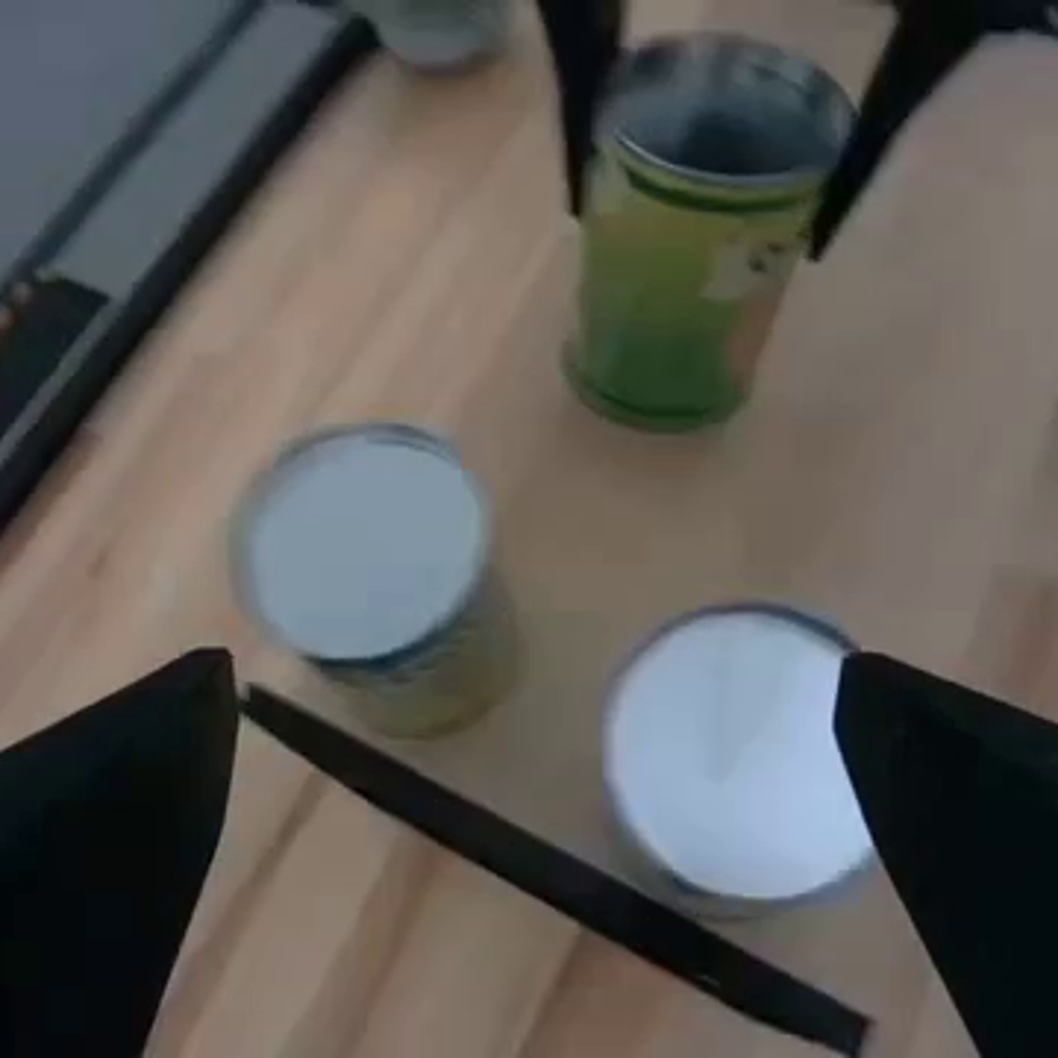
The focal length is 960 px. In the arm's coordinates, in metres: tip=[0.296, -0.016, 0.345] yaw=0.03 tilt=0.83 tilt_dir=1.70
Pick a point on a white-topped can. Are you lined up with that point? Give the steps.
White-topped can: pixel (745, 836)
Where the gripper would land, going straight down: (574, 901)
Error right in the image ≈ 0.038 m
Error up in the image ≈ 0.004 m
Image right, in the arm's axes = (cos(yaw), sin(yaw)) = (cos(0.03), sin(0.03)) = (1.000, 0.030)
Image up, in the arm's axes = (-sin(yaw), cos(yaw)) = (-0.030, 1.000)
Move = error right * image right + error up * image up = 0.038 * (1.000, 0.030) + 0.004 * (-0.030, 1.000) = (0.038, 0.005) m
Goal = tip + move = (0.296, -0.016) + (0.038, 0.005) = (0.334, -0.011) m
Distance to move = sqrt(0.038^2 + 0.005^2) = 0.038 m
Lined up (within 0.02 m)? 0.038 >= 0.02, so no
